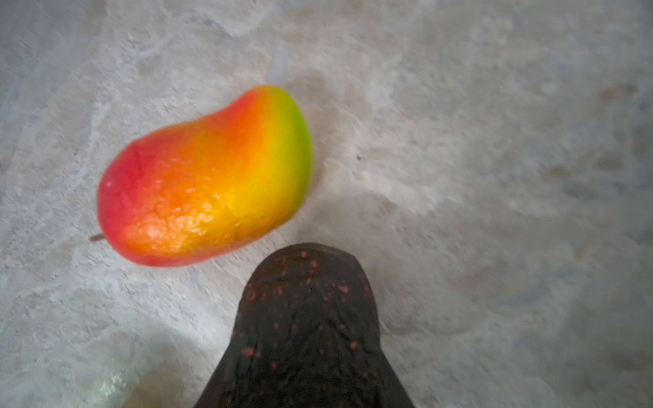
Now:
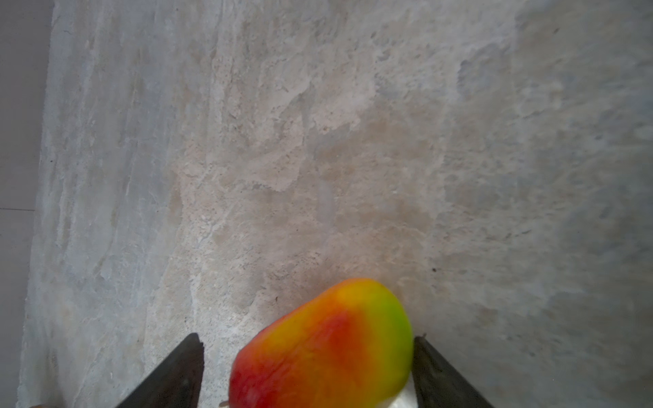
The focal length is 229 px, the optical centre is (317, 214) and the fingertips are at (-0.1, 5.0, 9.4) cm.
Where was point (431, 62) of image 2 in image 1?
out of view
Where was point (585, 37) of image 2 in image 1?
out of view
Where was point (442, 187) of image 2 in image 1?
[391, 83]
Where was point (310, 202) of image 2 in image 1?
[263, 59]
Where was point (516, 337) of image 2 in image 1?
[402, 229]
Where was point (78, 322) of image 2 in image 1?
out of view
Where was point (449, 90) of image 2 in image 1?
out of view
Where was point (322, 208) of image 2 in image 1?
[273, 70]
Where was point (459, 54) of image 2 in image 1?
out of view
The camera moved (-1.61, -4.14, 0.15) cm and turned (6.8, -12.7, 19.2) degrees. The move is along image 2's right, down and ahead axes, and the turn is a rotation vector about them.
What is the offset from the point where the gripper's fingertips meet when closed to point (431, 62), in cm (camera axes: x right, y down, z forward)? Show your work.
In image 1: out of view, so can't triangulate
Depth ≈ 9.8 cm
Right of the camera ≈ 4.9 cm
Down from the camera ≈ -6.1 cm
From the fingertips = (right, down, depth) - fingertips = (4.9, -6.1, 9.8) - (-0.1, 5.0, 9.4) = (5.0, -11.1, 0.4) cm
Between the fingers? no
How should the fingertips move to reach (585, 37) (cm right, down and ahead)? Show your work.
In image 1: out of view, so can't triangulate
Depth ≈ 8.0 cm
Right of the camera ≈ 9.3 cm
Down from the camera ≈ -5.8 cm
From the fingertips = (right, down, depth) - fingertips = (9.3, -5.8, 8.0) - (-0.1, 5.0, 9.4) = (9.4, -10.8, -1.4) cm
Between the fingers? no
